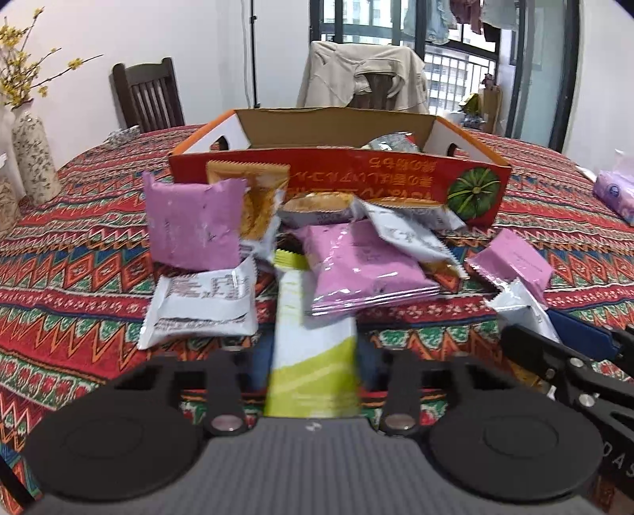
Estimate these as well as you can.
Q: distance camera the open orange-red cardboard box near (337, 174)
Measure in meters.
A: 0.244 meters.
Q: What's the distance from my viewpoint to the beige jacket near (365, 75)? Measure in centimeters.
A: 102.5 centimeters.
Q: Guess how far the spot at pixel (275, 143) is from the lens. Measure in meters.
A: 0.443 meters.
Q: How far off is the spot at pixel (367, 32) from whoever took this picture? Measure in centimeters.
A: 158.3 centimeters.
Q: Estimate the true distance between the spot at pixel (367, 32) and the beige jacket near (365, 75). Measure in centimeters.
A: 102.3 centimeters.
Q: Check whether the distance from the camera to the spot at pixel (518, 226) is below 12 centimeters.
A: No.
